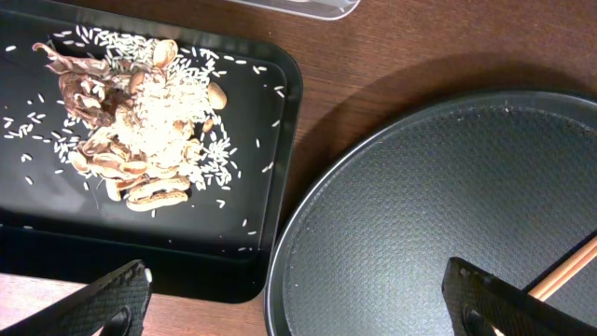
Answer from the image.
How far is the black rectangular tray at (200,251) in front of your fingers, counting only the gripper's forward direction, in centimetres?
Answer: 13.1 cm
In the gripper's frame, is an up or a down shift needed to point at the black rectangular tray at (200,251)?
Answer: down
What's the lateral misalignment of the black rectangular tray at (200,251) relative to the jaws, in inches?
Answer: 3.3 in to the left
